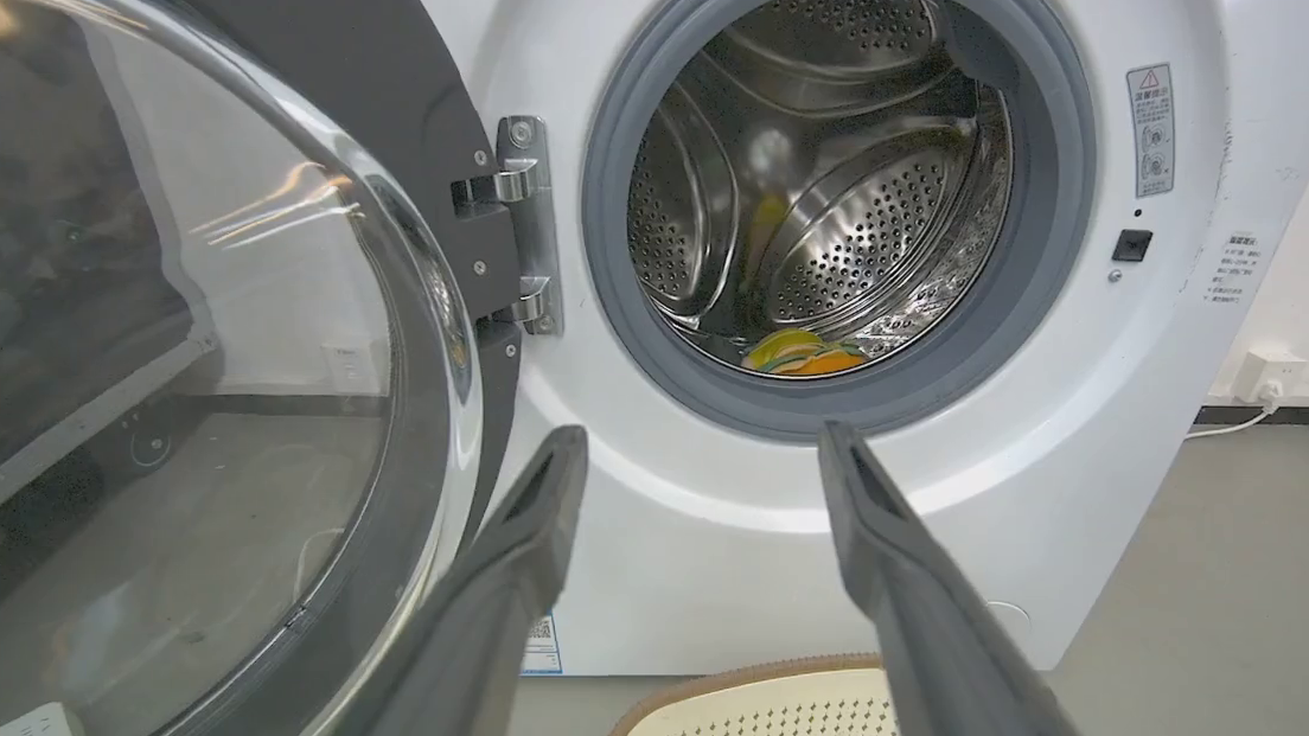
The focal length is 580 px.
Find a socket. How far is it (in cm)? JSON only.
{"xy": [1272, 365], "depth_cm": 100.6}
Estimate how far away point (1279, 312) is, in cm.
98.7
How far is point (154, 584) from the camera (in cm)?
24.1
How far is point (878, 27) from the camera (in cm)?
62.9
